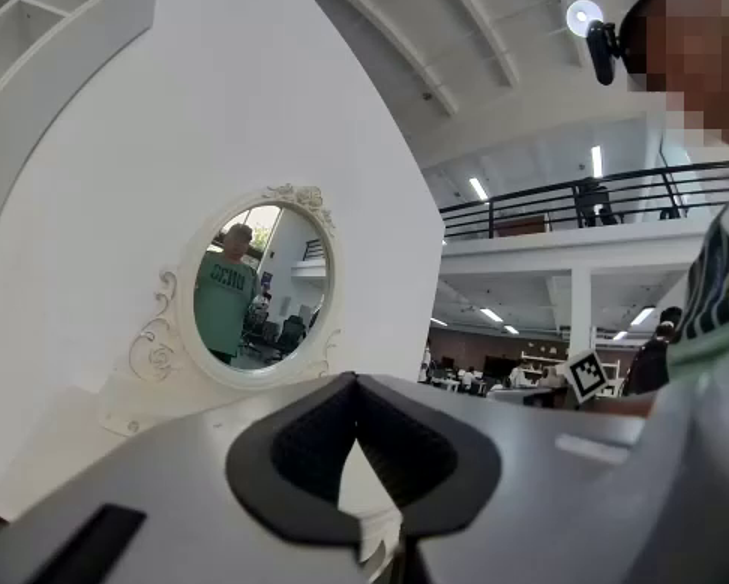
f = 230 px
Which is the more faraway one, the spot at column 420, row 323 or the spot at column 338, row 295? Reply in plain English.

the spot at column 420, row 323

Pick the nearer of the spot at column 510, row 212 and the spot at column 476, row 143. Reply in plain English.

Going with the spot at column 510, row 212.

How far is the spot at column 390, row 343 from where the picture was taken? Reply in plain English.

1.14 metres or so.

What's the 3D distance the spot at column 434, row 116 to the spot at column 420, row 323? Reply in plain English.

I'd say 4.99 metres.

What distance separates the spot at column 434, row 116 from the camera? Reply in plain English.

The depth is 4.04 metres.

